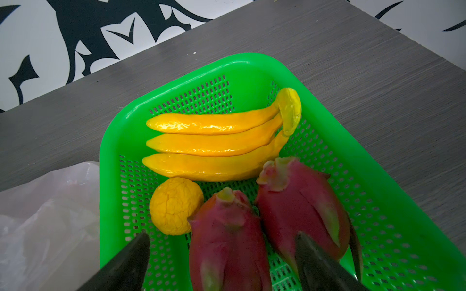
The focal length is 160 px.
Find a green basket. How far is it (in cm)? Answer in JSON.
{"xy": [411, 258], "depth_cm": 13.2}
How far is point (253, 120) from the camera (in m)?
0.241
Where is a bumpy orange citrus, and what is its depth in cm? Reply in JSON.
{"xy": [177, 200], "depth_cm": 19.4}
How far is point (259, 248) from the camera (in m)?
0.153
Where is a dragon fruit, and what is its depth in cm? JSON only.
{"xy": [228, 261], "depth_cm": 13.7}
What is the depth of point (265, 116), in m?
0.225
